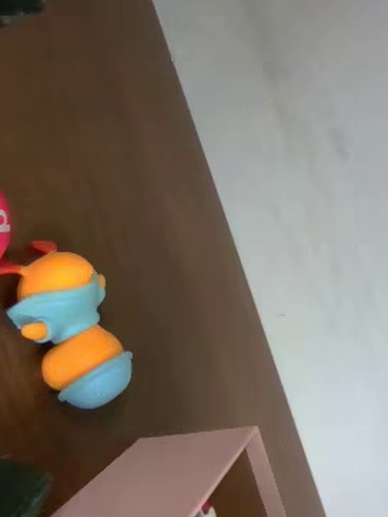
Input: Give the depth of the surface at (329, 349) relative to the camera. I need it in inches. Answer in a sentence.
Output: I'd estimate 23.3 inches.
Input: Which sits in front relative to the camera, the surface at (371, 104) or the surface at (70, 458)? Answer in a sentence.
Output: That would be the surface at (70, 458).
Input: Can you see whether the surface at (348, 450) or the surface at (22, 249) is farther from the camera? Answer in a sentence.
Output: I think the surface at (348, 450).
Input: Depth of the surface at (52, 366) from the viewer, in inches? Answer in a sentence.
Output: It's roughly 11.3 inches from the lens.
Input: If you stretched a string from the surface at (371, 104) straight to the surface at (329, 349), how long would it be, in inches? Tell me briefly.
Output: Just about 11.9 inches.
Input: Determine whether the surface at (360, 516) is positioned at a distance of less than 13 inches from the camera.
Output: No.
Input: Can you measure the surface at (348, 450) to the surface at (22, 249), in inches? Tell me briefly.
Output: roughly 19.4 inches
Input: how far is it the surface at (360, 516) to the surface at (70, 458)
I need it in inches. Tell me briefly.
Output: About 18.5 inches, straight-line.
